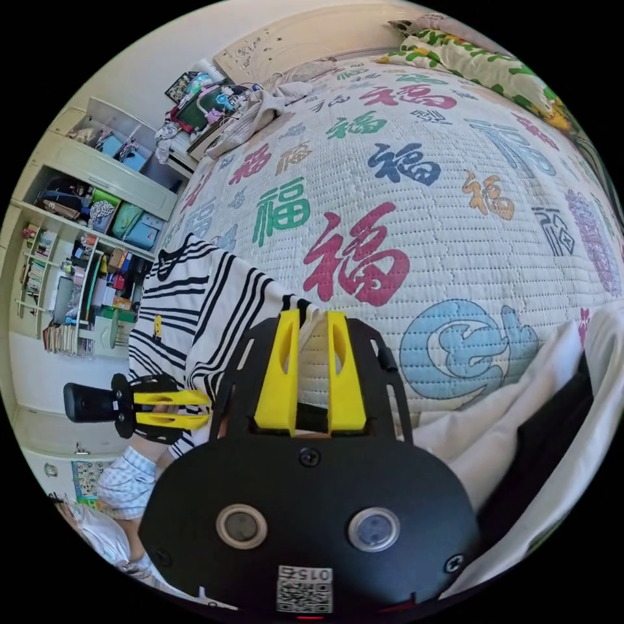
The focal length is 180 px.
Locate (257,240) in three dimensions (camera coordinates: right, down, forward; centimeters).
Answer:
(-7.2, -10.2, 22.9)

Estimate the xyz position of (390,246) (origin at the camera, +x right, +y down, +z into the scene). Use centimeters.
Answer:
(7.2, -6.3, 15.0)

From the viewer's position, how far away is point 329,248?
181mm

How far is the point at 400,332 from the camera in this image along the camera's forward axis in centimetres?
13.5

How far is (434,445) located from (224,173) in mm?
614

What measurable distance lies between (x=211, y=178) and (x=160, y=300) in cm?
37.9

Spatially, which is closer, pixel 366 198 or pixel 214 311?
pixel 366 198

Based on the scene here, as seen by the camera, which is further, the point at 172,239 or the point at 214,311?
the point at 172,239

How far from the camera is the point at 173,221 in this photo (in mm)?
511

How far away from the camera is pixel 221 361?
0.22 metres

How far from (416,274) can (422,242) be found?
32mm

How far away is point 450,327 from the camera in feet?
0.39

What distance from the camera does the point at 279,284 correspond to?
7.76 inches

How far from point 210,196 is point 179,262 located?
191 millimetres

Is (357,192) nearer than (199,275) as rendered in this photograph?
Yes

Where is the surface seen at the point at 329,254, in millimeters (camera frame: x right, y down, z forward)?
(19, -63, 180)

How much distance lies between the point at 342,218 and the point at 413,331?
0.439 feet

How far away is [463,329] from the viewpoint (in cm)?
11.3

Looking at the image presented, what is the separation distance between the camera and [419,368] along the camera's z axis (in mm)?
123

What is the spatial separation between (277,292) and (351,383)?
5.54 inches

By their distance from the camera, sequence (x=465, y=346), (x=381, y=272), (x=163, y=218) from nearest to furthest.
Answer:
(x=465, y=346) < (x=381, y=272) < (x=163, y=218)

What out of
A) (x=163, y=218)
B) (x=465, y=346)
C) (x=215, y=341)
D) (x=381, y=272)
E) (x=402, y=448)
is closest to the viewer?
(x=402, y=448)

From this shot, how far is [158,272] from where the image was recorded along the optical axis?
39.8 cm
